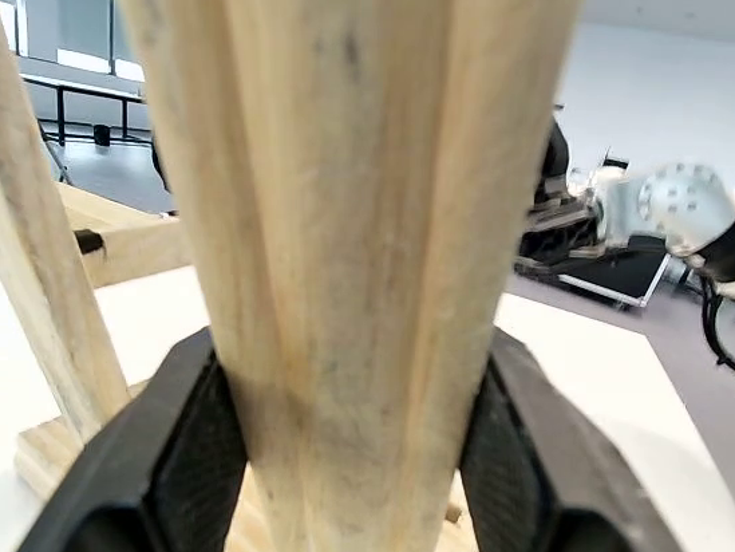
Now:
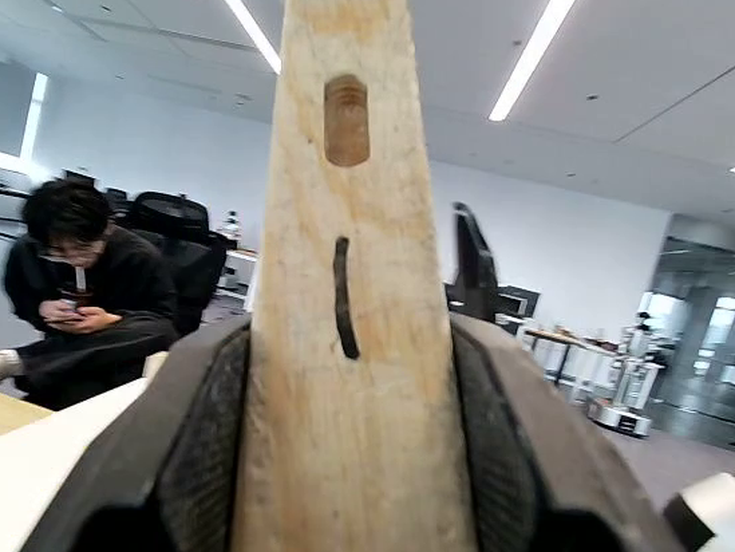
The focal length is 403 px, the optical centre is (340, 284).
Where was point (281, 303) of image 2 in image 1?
moved
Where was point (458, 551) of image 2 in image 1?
moved
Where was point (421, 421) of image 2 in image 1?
moved
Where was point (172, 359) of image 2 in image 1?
on the gripper
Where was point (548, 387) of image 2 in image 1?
on the gripper
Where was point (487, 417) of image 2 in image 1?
on the gripper
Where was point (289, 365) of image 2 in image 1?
moved
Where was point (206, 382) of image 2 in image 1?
on the gripper
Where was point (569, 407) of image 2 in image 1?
on the gripper
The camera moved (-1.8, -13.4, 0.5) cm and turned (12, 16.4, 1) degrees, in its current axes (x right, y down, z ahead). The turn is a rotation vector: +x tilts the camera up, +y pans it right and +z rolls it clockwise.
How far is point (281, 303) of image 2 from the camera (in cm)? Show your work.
Same point in image 1: it moved, so can't triangulate
Depth by eye ≈ 8.4 cm
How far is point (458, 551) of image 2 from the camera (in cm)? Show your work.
Same point in image 1: it moved, so can't triangulate
Depth by eye ≈ 7.0 cm
